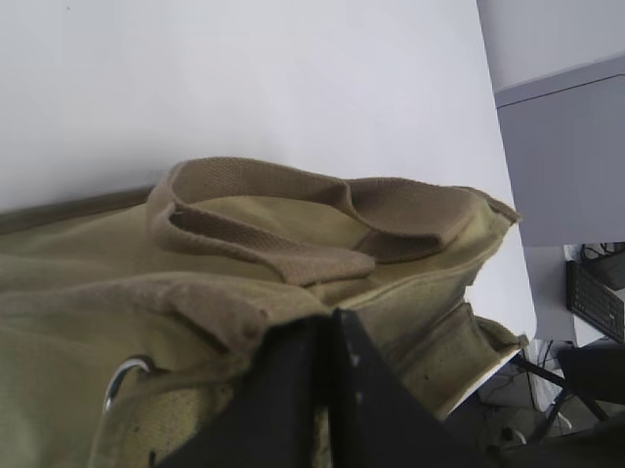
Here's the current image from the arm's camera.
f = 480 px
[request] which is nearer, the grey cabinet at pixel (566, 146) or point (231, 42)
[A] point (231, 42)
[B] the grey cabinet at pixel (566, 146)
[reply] [A] point (231, 42)
